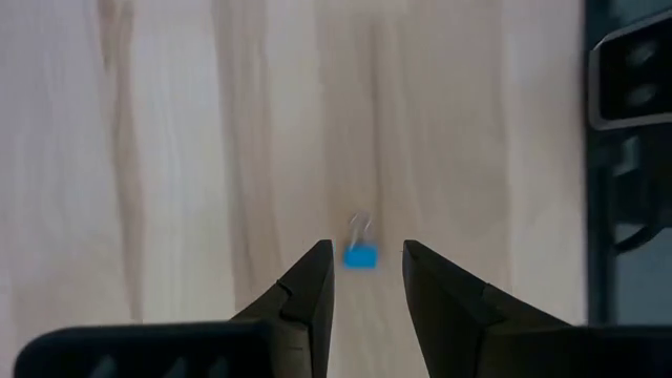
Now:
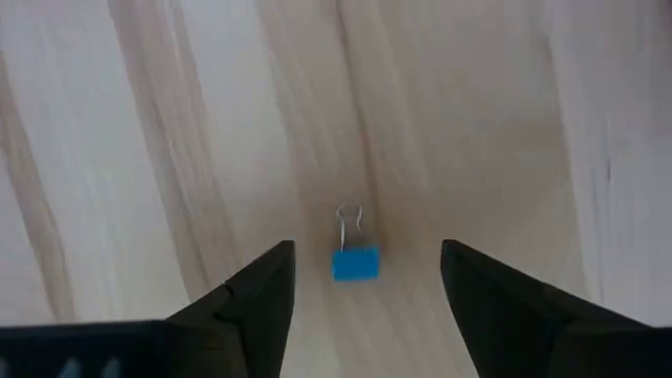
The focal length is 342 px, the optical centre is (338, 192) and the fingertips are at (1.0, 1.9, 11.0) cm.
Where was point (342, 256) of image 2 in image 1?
[352, 253]
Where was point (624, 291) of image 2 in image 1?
[532, 279]
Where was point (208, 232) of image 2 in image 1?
[257, 226]
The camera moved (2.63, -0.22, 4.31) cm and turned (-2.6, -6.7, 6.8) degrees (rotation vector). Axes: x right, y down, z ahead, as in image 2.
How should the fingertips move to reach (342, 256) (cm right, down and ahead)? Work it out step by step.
In image 1: (352, 253)
Lens distortion: small
Without the rotation = (352, 253) rotated by (2.6, 6.7, -6.8) degrees = (398, 233)
Shift in x = 398 - 342 = 56 px
Pixels from centre = 398 - 338 = 60 px
Depth = (focal length * move right - pixels from centre * move ahead) / shift = (342 * 2.63 - 60 * 4.31) / 56 = (899.46 - 258.6) / 56 = 640.86 / 56 = 11.4 cm
Right of the camera = (x - centre x) * depth / focal length = (342 - 338) * 11.4 / 342 = 0.1 cm
Down from the camera = (y - centre y) * depth / focal length = (256 - 192) * 11.4 / 342 = 2.1 cm
From the fingertips = (right, down, depth) - fingertips = (0.1, 2.1, 11.4) - (1.0, 1.9, 11.0) = (-0.9, 0.2, 0.4) cm
Between the fingers? yes
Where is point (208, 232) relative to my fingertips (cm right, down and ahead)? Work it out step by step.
In image 1: (257, 226)
Lens distortion: small
Without the rotation = (257, 226) rotated by (2.6, 6.7, -6.8) degrees = (302, 217)
Shift in x = 302 - 208 = 94 px
Pixels from centre = 302 - 338 = -36 px
Depth = (focal length * move right - pixels from centre * move ahead) / shift = (342 * 2.63 - (-36) * 4.31) / 94 = (899.46 - (-155.16)) / 94 = 1054.62 / 94 = 11.2 cm
Right of the camera = (x - centre x) * depth / focal length = (208 - 338) * 11.2 / 342 = -4.3 cm
Down from the camera = (y - centre y) * depth / focal length = (232 - 192) * 11.2 / 342 = 1.3 cm
From the fingertips = (right, down, depth) - fingertips = (-4.3, 1.3, 11.2) - (1.0, 1.9, 11.0) = (-5.3, -0.6, 0.2) cm
Between the fingers? no
